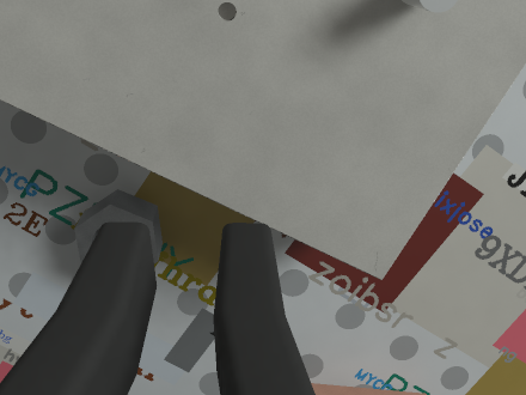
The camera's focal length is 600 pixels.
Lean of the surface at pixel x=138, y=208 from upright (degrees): 1°
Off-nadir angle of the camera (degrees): 23°
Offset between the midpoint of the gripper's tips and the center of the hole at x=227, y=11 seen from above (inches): 1in
